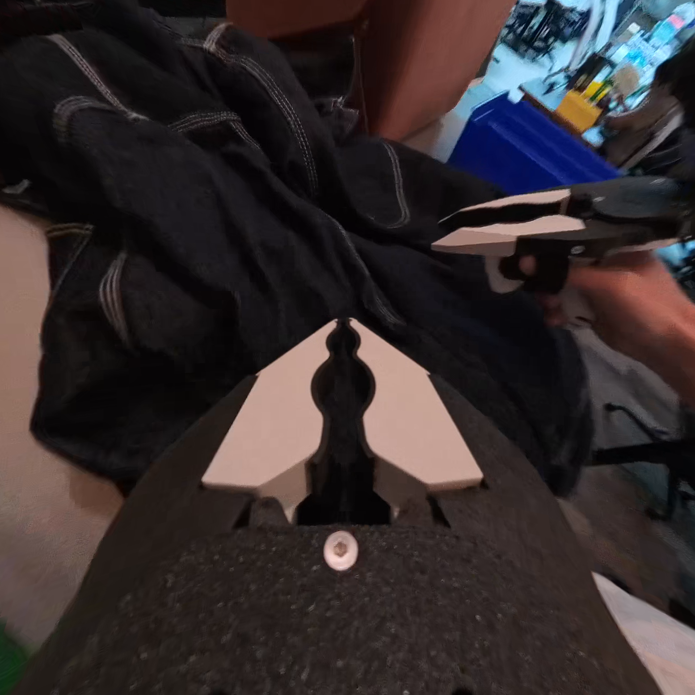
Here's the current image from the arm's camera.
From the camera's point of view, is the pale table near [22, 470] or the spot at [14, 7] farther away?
The spot at [14, 7]
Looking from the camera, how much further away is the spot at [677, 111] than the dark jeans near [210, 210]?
170.8 centimeters
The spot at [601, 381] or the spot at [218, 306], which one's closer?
The spot at [218, 306]
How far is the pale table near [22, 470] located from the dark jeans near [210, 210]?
22.9 centimeters
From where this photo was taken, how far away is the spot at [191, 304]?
19.9 centimeters
